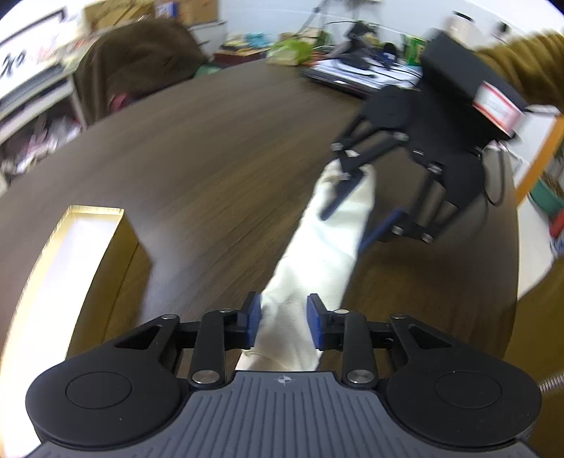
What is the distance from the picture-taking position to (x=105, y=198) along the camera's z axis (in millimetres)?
299

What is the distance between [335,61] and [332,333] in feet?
2.513

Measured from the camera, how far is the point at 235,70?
661 millimetres

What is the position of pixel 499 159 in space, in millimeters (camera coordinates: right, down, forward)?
(527, -183, 461)

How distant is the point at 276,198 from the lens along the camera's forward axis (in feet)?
1.017

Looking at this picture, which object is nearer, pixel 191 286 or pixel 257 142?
pixel 191 286

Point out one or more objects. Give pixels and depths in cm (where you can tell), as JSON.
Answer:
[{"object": "sleeve", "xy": [521, 67]}, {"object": "bag", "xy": [317, 254]}, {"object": "dark wooden table", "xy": [197, 162], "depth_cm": 35.0}]

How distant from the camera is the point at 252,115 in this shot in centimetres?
44.9

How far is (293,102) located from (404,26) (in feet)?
3.126

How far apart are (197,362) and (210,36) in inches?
79.22

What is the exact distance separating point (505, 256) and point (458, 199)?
0.212 metres

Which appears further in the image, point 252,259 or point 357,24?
point 357,24

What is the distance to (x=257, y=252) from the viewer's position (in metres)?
0.259

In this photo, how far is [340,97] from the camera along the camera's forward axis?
54.5cm

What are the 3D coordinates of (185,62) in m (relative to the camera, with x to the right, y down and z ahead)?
(-0.475, -0.833, 1.008)

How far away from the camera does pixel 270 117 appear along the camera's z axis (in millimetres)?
448

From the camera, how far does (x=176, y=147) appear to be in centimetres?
37.6

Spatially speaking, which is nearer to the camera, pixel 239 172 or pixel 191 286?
pixel 191 286
